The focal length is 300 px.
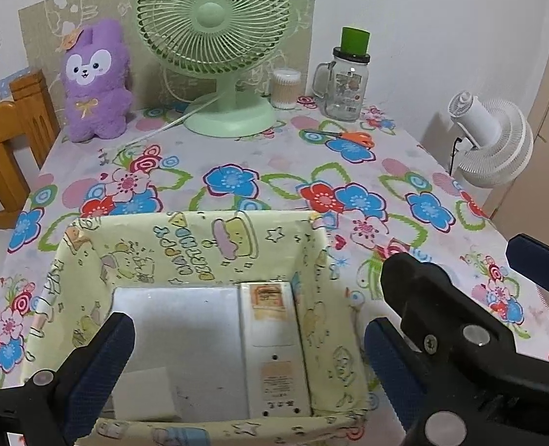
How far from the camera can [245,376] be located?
20.7cm

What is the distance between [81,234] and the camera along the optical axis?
19.7 cm

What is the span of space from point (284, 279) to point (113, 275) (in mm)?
155

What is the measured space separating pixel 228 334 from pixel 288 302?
5.7 cm

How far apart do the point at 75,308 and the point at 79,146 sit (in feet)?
1.294

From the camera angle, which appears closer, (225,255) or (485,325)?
(485,325)

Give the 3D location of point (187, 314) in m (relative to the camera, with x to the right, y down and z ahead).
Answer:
(-0.075, 0.081, 0.247)

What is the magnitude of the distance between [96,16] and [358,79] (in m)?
0.510

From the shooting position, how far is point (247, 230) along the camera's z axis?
0.729 ft

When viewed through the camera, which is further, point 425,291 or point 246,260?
point 246,260

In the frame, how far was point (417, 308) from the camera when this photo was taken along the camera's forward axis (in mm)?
72

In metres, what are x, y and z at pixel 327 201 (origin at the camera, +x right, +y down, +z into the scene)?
(0.070, -0.028, 0.388)

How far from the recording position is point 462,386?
0.138 ft

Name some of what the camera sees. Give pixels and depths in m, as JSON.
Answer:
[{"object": "yellow fabric bin", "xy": [194, 243], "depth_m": 0.225}, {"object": "flat white box", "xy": [180, 340], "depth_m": 0.230}, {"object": "floral worktop", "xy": [414, 164], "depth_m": 0.484}]

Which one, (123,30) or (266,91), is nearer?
(123,30)

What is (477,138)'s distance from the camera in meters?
0.672

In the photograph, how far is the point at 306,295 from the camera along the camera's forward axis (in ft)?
0.732

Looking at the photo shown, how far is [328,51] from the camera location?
1.946 ft
